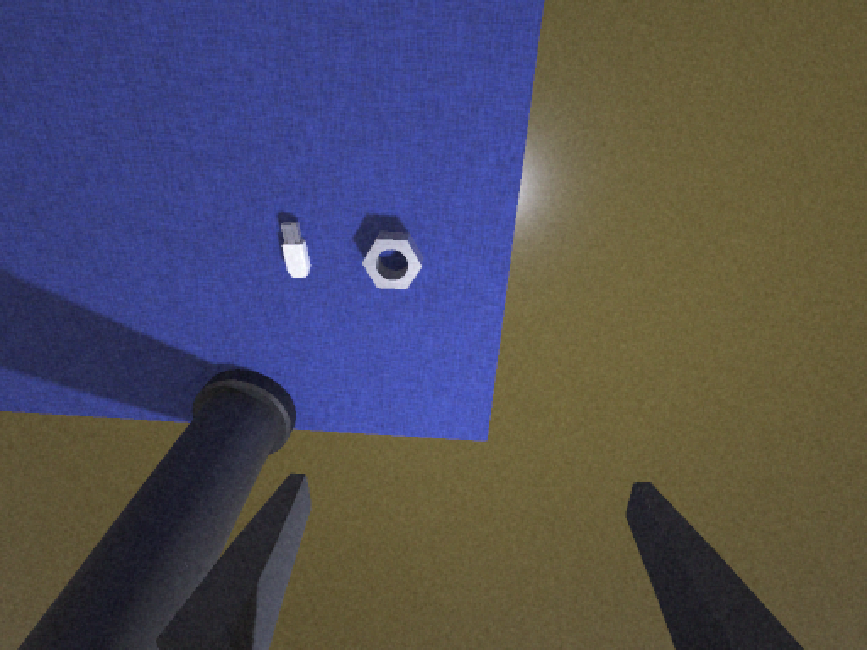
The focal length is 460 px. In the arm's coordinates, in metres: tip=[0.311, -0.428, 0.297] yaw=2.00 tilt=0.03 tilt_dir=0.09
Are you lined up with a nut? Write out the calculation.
Nut: at (385, 273)
Spot straight below the gripper: (459, 234)
Error right in the picture ≈ -0.057 m
Error up in the picture ≈ -0.028 m
Picture right, in the arm's axes = (cos(yaw), sin(yaw)) = (cos(2.00), sin(2.00)) = (-0.416, 0.909)
Picture up, in the arm's axes = (-sin(yaw), cos(yaw)) = (-0.909, -0.416)
Move = error right × picture right + error up × picture up = -0.057 × (-0.416, 0.909) + (-0.028) × (-0.909, -0.416) = (0.049, -0.040) m
New position = tip + move = (0.311, -0.428) + (0.049, -0.040) = (0.360, -0.468) m
Length of the move = √(0.049² + (-0.040)²) = 0.063 m
Lined up (within 0.02 m)? 0.063 ≥ 0.02, so no
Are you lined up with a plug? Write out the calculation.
Plug: at (295, 249)
Spot straight below the gripper: (459, 234)
Error right in the picture ≈ -0.124 m
Error up in the picture ≈ -0.010 m
Picture right, in the arm's axes = (cos(yaw), sin(yaw)) = (cos(2.00), sin(2.00)) = (-0.416, 0.909)
Picture up, in the arm's axes = (-sin(yaw), cos(yaw)) = (-0.909, -0.416)
Move = error right × picture right + error up × picture up = -0.124 × (-0.416, 0.909) + (-0.010) × (-0.909, -0.416) = (0.061, -0.109) m
New position = tip + move = (0.311, -0.428) + (0.061, -0.109) = (0.372, -0.537) m
Length of the move = √(0.061² + (-0.109)²) = 0.125 m
Lined up (within 0.02 m)? 0.125 ≥ 0.02, so no
